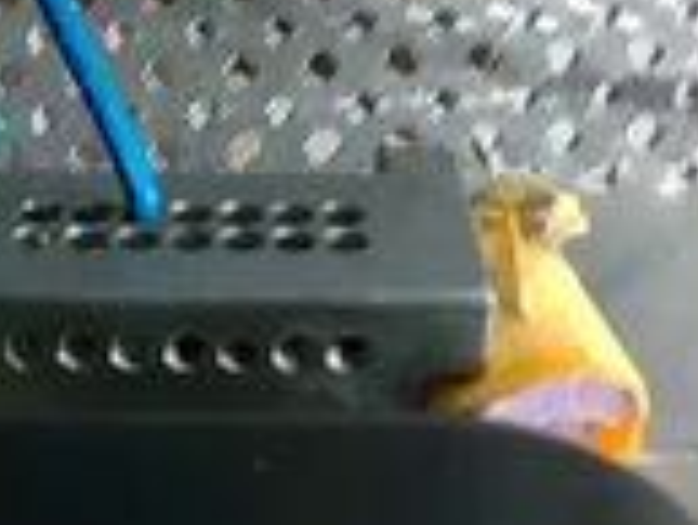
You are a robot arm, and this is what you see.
Camera distance of the surface at (x=24, y=8)? Reply in plain English.
Answer:
About 39.4 cm from the camera.
How far back from the lens is the surface at (x=603, y=197)? Reply in plain English.
Answer:
Roughly 41.4 cm.
At what distance from the camera does the surface at (x=592, y=94) appear? Reply in plain English.
Answer:
Close to 41.0 cm.
Say the depth of the surface at (x=603, y=8). Reply in plain English.
Answer:
40.6 cm or so.
Camera-to-surface at (x=376, y=132) range? Reply in plain English.
Answer:
It's roughly 40.8 cm from the lens.
Roughly how far is the surface at (x=657, y=67) from the surface at (x=376, y=132) in the actual scene? Reply in plain English.
Answer:
I'd say 7.1 cm.
